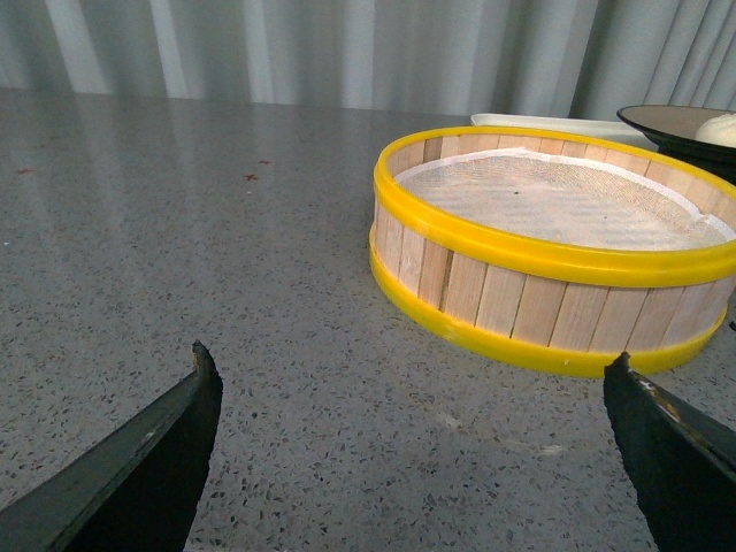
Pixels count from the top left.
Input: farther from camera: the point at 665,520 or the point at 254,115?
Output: The point at 254,115.
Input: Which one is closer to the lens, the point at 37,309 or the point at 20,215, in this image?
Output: The point at 37,309.
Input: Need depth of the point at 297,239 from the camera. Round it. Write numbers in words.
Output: Thirty-three centimetres.
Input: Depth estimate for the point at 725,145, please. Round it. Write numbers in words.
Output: Thirty-eight centimetres.
